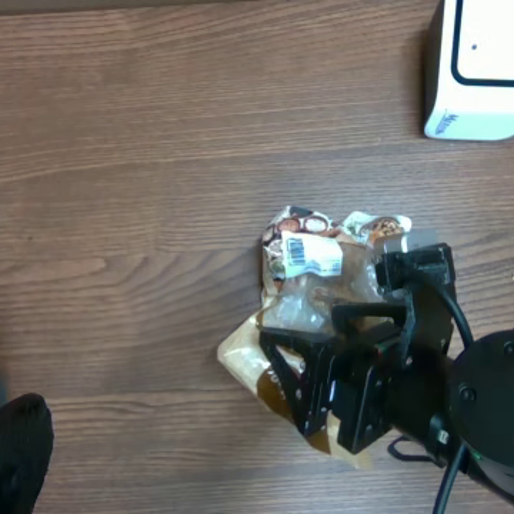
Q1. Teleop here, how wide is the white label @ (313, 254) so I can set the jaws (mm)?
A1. 31 mm.

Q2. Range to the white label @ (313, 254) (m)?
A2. 0.386 m.

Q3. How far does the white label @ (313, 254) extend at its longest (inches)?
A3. 1.9 in.

